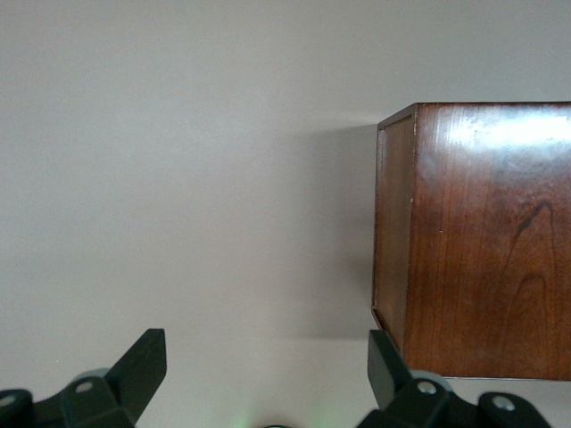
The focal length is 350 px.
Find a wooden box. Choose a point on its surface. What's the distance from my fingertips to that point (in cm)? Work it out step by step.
Where the fingertips would meet: pixel (266, 348), depth ~ 16.4 cm
Wooden box: pixel (473, 241), depth ~ 41.6 cm
Ahead = object depth - fingertip depth = 41.6 - 16.4 = 25.2 cm
Right of the fingertips ~ 23.4 cm
Down from the fingertips ~ -3.4 cm
Total distance = sqrt(ahead**2 + right**2 + down**2) = sqrt(25.2**2 + 23.4**2 + (-3.4)**2) = 34.6 cm
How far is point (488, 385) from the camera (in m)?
0.661
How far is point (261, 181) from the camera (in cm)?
62.9
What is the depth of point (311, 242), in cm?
64.0
